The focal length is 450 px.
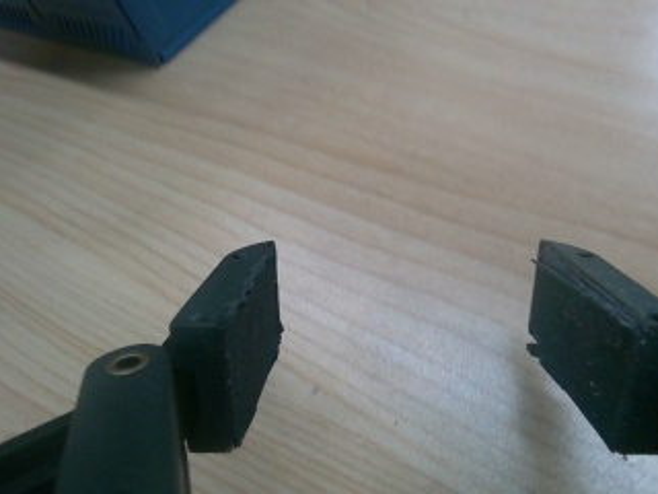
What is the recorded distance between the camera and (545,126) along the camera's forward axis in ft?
0.51

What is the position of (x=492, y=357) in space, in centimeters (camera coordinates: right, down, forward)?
(4.4, 3.0, 11.7)

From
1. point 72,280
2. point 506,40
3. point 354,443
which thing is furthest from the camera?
point 506,40

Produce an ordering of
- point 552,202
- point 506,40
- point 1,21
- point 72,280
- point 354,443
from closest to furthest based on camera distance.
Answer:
point 354,443 → point 552,202 → point 72,280 → point 506,40 → point 1,21

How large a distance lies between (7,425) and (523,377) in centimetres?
15.0

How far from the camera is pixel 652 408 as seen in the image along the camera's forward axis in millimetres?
62

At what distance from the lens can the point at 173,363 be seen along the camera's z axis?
0.07 meters

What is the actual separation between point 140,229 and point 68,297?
0.03m

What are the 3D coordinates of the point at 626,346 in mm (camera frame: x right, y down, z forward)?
(44, 15, 63)

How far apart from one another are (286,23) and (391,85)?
3.19 inches

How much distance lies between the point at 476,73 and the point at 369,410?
5.55 inches

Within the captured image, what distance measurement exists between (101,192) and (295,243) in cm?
9.2

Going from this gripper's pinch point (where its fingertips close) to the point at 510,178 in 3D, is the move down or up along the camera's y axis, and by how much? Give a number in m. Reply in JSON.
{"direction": "up", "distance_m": 0.030}

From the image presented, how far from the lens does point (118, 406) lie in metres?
0.06

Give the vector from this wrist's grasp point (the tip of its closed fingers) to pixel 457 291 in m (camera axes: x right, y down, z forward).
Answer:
(0.020, 0.007, 0.019)

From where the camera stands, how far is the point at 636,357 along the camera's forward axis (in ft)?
0.20

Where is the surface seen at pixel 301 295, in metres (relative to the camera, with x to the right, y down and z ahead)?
(-0.008, 0.015, 0.142)

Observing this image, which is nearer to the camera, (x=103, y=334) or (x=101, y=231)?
(x=103, y=334)

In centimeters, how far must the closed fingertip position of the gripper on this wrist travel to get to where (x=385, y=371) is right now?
3.0

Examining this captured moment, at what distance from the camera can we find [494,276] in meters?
0.13

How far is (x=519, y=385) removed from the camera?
0.366ft

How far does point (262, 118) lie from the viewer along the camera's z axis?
0.637 feet

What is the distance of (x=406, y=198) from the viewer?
15.3cm

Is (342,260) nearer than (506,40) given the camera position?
Yes

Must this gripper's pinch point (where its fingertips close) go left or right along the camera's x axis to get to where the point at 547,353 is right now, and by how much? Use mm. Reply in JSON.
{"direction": "right", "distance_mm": 26}

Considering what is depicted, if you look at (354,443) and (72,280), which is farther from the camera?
(72,280)

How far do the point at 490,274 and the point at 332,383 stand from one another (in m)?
0.06
